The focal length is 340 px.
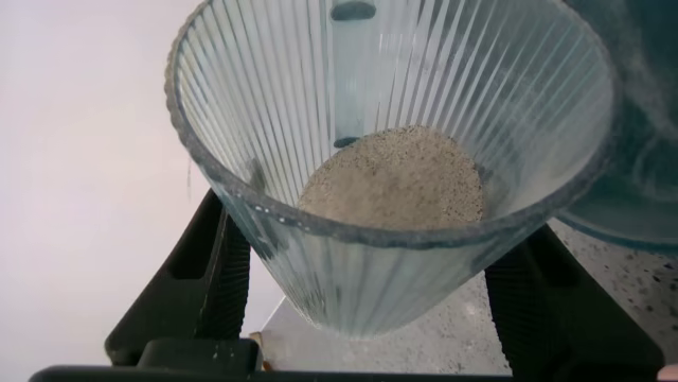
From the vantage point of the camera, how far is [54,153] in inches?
14.27

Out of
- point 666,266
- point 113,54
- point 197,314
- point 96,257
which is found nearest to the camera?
point 197,314

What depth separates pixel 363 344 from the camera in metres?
0.492

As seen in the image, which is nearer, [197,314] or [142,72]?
[197,314]

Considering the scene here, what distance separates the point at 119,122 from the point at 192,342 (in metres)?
0.370

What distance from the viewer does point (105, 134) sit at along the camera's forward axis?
36.3 cm

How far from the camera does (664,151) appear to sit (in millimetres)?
167

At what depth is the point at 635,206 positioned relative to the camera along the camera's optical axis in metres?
0.143

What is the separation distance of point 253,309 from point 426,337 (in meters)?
0.690

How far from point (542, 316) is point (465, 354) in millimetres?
270

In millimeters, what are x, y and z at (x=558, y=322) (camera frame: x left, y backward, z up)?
(-48, -71, -28)

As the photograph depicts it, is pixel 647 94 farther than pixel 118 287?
No

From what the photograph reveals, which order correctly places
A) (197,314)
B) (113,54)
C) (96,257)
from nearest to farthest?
(197,314)
(113,54)
(96,257)

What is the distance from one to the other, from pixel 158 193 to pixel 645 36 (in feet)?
1.553

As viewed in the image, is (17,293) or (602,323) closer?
(602,323)

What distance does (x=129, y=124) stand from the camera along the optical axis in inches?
14.24

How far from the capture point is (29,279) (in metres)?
0.477

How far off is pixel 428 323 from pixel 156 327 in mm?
337

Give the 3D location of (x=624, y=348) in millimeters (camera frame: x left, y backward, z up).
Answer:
(-56, -66, -31)

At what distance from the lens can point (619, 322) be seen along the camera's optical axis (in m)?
0.070

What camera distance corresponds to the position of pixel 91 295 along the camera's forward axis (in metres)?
0.535

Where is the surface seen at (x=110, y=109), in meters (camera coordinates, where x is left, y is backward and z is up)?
(0.227, -0.347, 0.082)

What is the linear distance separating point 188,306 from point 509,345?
82mm
